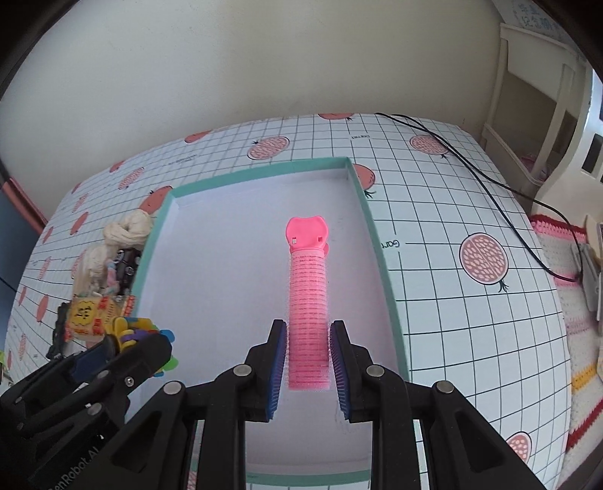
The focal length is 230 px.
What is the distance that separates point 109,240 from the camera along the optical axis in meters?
0.210

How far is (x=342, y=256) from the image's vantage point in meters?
0.203

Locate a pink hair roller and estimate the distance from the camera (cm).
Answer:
(307, 297), 12.3 cm

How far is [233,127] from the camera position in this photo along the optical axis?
41.6cm

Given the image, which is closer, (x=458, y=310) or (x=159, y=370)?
(x=159, y=370)

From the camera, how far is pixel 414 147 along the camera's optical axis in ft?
1.003

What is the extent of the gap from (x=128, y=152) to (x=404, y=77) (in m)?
0.748

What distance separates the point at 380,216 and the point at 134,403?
310mm

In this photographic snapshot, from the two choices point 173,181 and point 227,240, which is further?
point 173,181

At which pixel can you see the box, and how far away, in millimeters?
[259,170], 259 millimeters

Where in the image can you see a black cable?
[471, 165]

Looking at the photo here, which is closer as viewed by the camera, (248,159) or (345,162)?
(345,162)

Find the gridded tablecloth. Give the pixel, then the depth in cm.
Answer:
(453, 312), 16.0 cm

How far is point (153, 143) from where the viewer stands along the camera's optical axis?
50.8cm

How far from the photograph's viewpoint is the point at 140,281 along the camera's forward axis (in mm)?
191

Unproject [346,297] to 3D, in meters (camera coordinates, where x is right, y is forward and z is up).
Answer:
(0.036, 0.180, -0.041)

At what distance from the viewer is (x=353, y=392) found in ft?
0.220

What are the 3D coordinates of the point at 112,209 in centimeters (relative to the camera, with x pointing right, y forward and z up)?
(-36.2, 33.5, 7.7)

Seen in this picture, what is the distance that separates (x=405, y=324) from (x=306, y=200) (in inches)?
6.30

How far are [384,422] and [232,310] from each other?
0.526 feet

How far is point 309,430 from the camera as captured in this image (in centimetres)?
12.3
